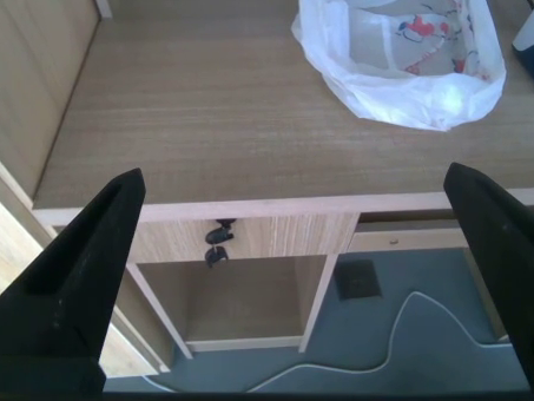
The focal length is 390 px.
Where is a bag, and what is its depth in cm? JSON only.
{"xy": [406, 47], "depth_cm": 49.0}
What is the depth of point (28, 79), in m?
0.359
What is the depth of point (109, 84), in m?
0.455
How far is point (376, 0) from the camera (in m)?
0.531
